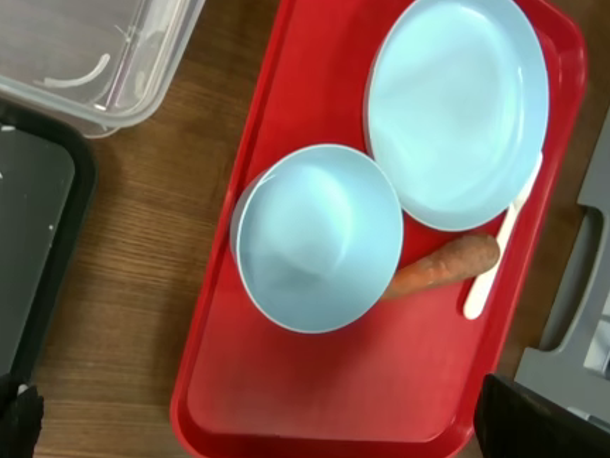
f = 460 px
Is the red tray at <356, 395> inside 7 inches of the manipulator's finger tips?
[a] No [b] Yes
[a]
Lateral shift needed to align the end effector with the white spoon at <477, 296>?
[a] 7.7 inches to the left [b] 7.7 inches to the right
[b]
If we only count the gripper's forward direction, how far is the white spoon at <477, 296> from the fingertips?
[a] 10.6 inches [b] 15.5 inches [c] 7.3 inches
[a]
